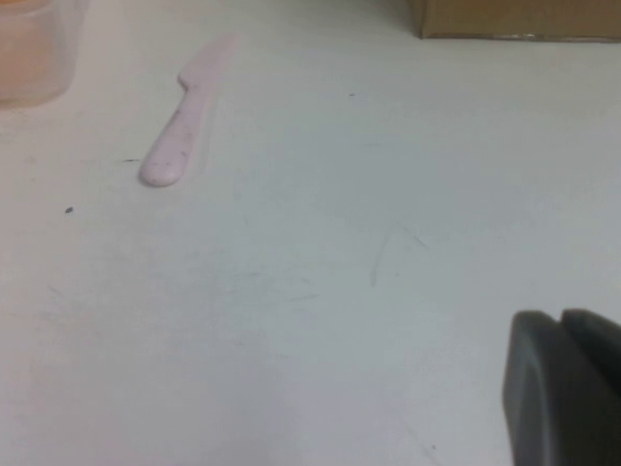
In camera coordinates, point (123, 397) has a depth of 24.2 cm.
The distance from the camera to point (455, 138) comes out to 36.4 cm.
Point (299, 169) lies at roughly 34.4 cm from the camera.
In the depth comparison of point (112, 355) and point (558, 169), the closer one is point (112, 355).
The scene depth at point (197, 303) is 27.7 cm.
The actual distance between point (197, 303) and point (455, 138) is close to 17.8 cm.
